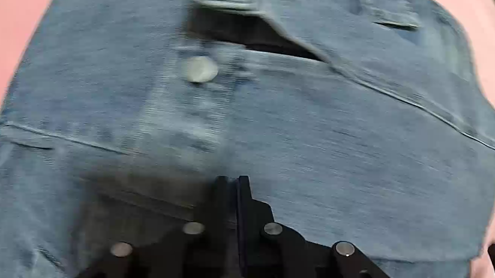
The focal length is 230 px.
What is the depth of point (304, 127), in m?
0.130
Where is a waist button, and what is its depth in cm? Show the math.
Pixel: (199, 70)
Opposite edges: (184, 69), (218, 69)
Apparent size = 218 - 184 = 34 px
Real size ≈ 2.0 cm
Depth = focal length * real size / apparent size = 230 * 2.0 / 34 = 13.5 cm
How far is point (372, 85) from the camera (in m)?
0.138
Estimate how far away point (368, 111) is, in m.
0.134
